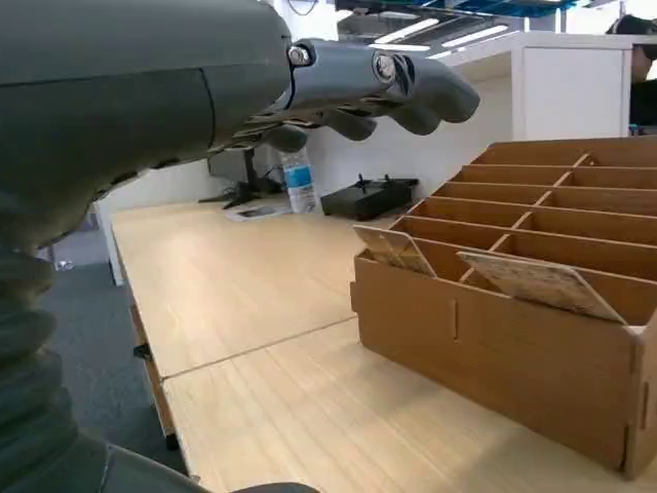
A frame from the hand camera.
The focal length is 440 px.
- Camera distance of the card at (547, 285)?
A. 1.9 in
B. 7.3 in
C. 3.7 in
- B
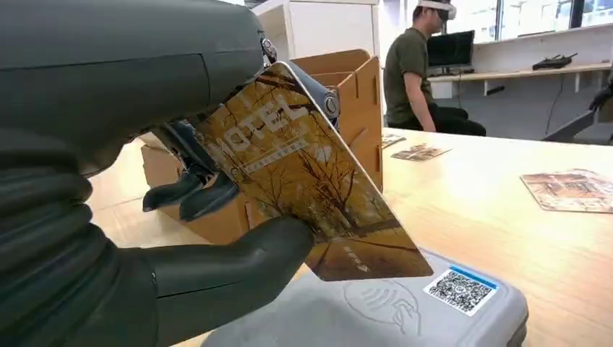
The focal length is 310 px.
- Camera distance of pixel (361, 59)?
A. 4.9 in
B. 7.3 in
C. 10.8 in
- C
